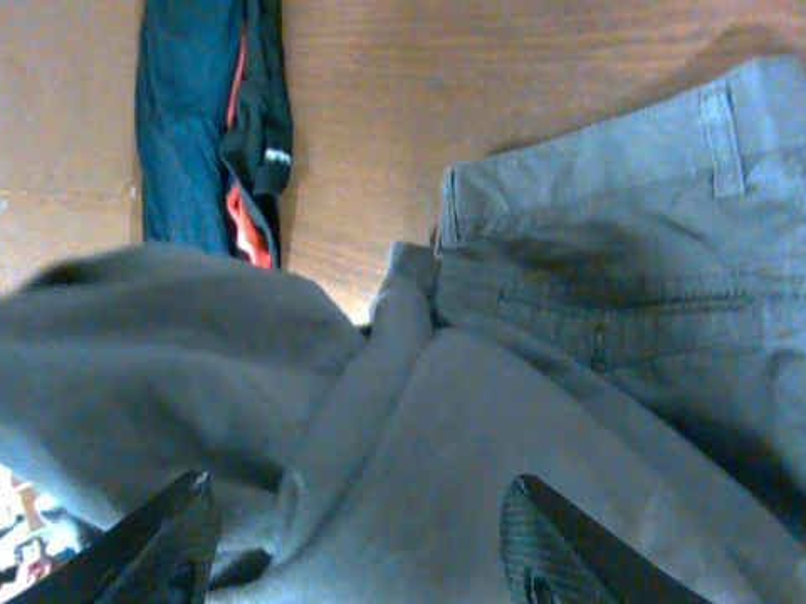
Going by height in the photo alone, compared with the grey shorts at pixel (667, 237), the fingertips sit lower.
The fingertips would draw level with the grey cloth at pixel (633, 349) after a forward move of 0.162 m.
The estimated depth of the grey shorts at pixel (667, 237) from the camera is 0.259 m.
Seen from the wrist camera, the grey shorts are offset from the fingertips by 0.147 m right.
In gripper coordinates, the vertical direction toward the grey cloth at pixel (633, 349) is down.
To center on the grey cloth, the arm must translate right.
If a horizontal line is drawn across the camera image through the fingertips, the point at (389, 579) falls below it.
